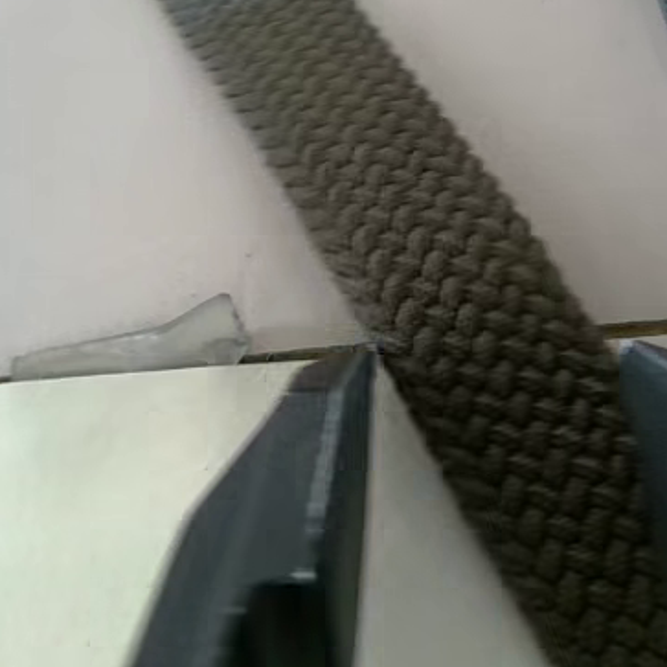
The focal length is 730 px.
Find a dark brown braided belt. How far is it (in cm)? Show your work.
Pixel: (502, 368)
Edge pixels: (379, 343), (543, 246)
Apparent span = √((543 − 379)² + (343 − 246)²) = 191 px
True span ≈ 2.7 cm
Distance = focal length × true span / apparent span = 730 × 2.7 / 191 = 10.3 cm
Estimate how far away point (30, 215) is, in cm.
13.1
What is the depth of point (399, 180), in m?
0.11
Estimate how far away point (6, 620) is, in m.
0.10
